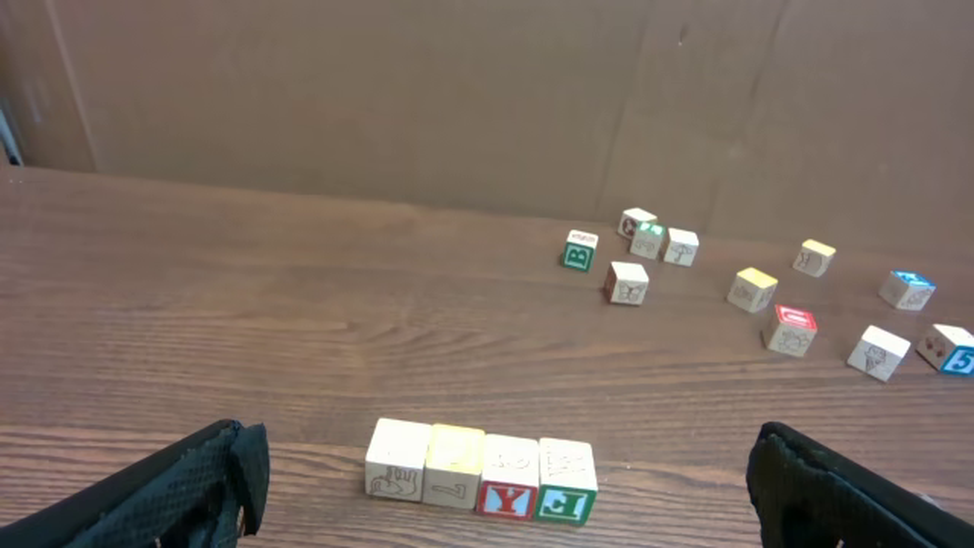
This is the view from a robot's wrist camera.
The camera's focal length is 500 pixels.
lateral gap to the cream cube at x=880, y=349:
32.3 cm to the right
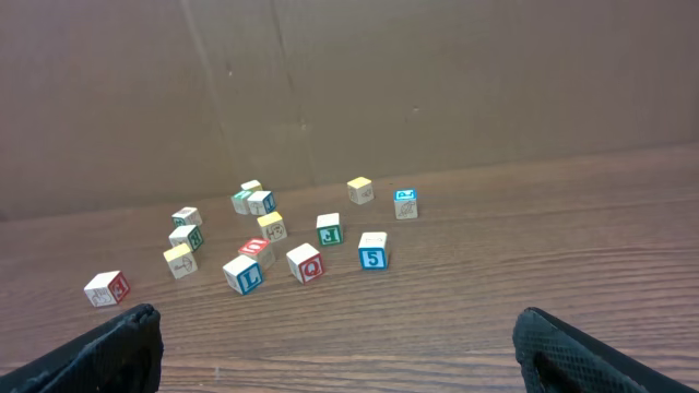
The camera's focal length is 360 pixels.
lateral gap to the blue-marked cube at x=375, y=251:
3.0 cm to the right
